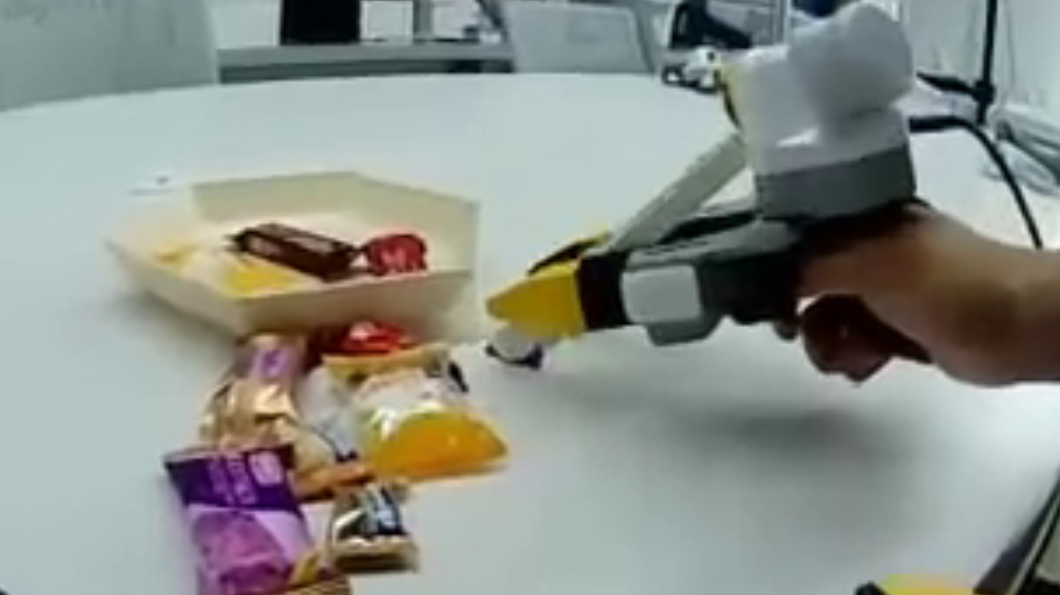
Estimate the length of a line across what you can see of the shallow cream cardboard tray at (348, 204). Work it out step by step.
Real span ~ 20.3 cm
Edge pixels: (113, 253), (474, 253)
Span in the image = 474 - 113 = 361 px
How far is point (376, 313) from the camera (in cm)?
34.2
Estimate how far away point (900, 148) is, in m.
0.227
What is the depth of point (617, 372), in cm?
33.4
